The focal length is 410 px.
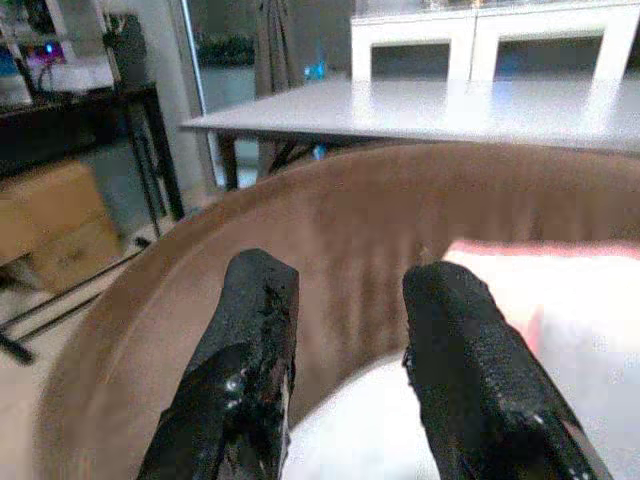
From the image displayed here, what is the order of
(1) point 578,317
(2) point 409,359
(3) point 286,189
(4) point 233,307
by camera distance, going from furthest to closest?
1. (3) point 286,189
2. (1) point 578,317
3. (2) point 409,359
4. (4) point 233,307

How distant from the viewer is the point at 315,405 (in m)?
0.48

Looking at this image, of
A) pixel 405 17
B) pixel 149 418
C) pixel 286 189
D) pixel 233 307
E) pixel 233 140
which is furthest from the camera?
pixel 405 17

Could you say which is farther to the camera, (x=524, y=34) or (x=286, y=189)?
(x=524, y=34)

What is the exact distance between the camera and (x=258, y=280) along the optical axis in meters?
0.08

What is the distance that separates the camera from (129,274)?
44.6 centimetres

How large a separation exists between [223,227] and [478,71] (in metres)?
0.90

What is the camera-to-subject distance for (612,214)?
1.365 ft

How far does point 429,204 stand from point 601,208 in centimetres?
17.3

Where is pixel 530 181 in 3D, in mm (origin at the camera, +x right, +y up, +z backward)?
(234, 61, -454)

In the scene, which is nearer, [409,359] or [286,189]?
[409,359]

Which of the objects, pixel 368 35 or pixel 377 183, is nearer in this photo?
pixel 377 183

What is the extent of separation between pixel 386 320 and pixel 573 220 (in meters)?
0.23

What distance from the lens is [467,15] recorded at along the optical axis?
3.347 ft

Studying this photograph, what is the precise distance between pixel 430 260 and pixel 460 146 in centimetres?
15.4

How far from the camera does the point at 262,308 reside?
0.07 meters

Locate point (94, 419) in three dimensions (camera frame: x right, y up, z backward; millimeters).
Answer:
(-215, -174, -383)

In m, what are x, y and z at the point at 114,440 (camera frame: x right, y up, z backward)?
(-0.197, -0.195, -0.386)

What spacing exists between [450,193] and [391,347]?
0.626 ft

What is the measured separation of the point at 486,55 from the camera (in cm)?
104.1

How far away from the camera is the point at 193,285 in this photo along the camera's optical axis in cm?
43.2

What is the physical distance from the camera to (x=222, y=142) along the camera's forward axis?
2.680 feet

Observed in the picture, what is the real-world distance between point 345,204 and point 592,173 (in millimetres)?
270
